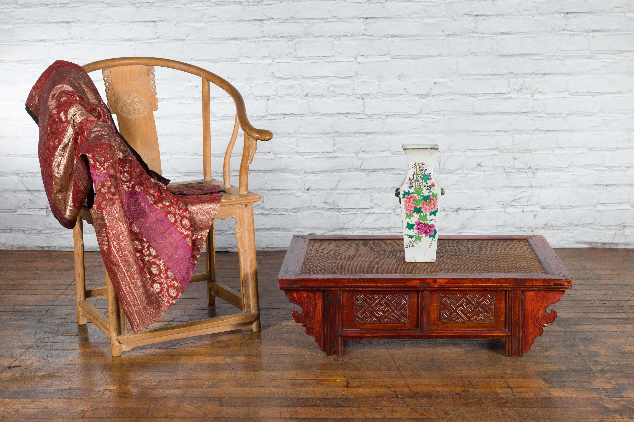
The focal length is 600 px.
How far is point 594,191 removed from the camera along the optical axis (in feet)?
10.8

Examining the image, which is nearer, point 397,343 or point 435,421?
point 435,421

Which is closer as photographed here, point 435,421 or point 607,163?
point 435,421

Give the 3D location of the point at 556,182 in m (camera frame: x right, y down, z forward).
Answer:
(1.32, -0.16, 3.30)

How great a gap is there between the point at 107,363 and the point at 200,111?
5.54ft

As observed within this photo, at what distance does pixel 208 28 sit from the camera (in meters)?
3.19

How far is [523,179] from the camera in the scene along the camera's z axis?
10.8 feet

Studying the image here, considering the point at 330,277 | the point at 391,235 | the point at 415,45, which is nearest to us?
the point at 330,277

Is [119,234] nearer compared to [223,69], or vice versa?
[119,234]

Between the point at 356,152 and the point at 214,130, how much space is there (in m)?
0.78

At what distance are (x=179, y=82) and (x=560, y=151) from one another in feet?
6.88

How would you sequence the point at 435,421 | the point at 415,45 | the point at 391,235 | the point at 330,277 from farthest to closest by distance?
the point at 415,45 → the point at 391,235 → the point at 330,277 → the point at 435,421

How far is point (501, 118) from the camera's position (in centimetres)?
325

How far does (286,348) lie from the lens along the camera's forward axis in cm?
201

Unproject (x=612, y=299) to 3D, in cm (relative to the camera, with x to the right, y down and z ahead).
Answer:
(121, 36, 245)

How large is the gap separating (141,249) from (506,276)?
113 centimetres

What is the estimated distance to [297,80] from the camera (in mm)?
3227

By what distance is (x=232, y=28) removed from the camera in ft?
10.5

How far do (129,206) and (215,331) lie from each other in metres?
0.54

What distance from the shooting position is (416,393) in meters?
1.69

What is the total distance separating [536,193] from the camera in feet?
10.9

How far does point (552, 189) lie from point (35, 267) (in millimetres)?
2765

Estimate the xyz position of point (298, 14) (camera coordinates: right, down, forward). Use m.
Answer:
(-0.10, -1.05, 3.19)
